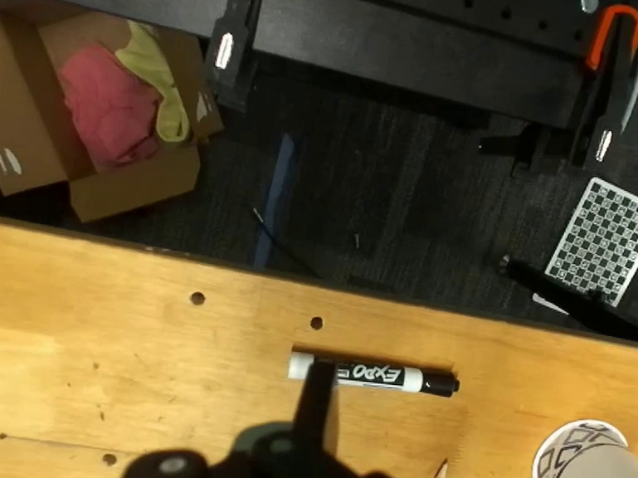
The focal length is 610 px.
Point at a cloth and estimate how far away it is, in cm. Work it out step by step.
Position in the image: (110, 100)
Edges: (74, 120), (152, 87)
Span in the image = √((152 − 74)² + (120 − 87)²) = 85 px
Physical span ≈ 14.4 cm
Depth = focal length × physical span / span in the image = 610 × 14.4 / 85 = 103.3 cm
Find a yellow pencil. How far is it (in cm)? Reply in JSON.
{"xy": [442, 470], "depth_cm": 45.8}
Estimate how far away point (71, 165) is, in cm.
100.7
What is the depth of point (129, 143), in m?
1.07
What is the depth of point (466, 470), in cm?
46.5
